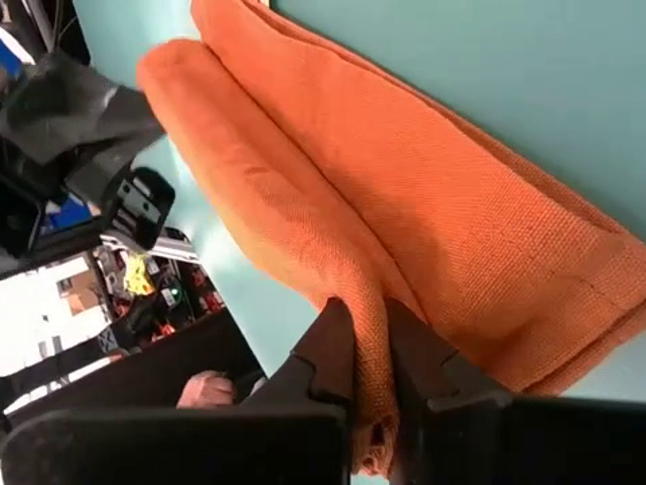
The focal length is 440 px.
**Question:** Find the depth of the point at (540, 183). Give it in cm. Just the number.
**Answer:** 10.1

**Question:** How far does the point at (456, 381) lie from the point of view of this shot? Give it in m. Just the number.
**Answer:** 0.065

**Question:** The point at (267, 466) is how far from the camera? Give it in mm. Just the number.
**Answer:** 34

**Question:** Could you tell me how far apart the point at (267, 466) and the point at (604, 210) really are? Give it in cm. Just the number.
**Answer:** 9.0

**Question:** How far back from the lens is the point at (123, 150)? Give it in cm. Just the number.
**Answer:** 24.5

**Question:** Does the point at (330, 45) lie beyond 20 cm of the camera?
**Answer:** No.

